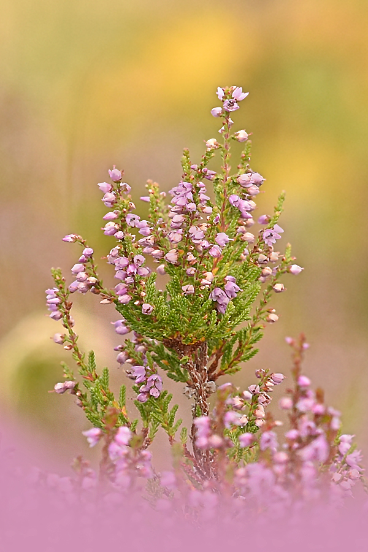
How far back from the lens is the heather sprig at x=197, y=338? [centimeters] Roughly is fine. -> It's roughly 23 centimeters from the lens.
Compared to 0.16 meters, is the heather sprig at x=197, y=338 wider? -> nope
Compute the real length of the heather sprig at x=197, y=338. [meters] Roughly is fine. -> Best guess, 0.12 meters.
